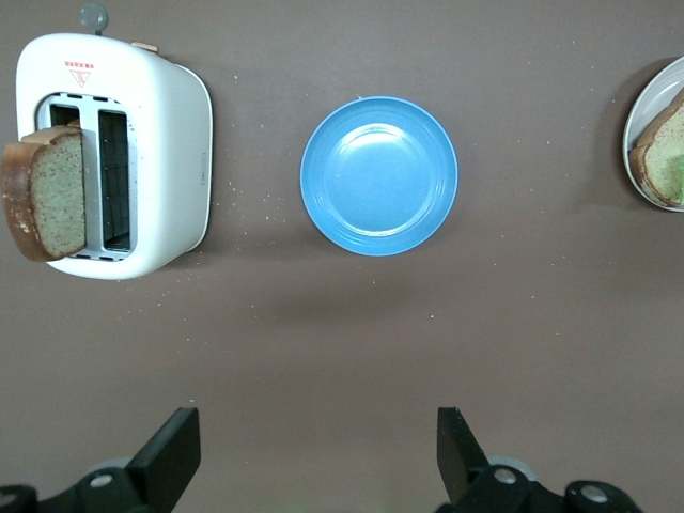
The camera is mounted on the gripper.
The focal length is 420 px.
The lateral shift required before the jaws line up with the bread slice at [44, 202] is 230 millimetres left.
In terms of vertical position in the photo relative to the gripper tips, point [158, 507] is further down.
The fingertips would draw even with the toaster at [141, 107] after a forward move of 216 millimetres.
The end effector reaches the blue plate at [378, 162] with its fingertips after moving 52 millimetres right, 155 millimetres up and 385 millimetres forward.
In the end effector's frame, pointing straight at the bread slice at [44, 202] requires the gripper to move up.
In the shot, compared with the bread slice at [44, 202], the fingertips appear lower.
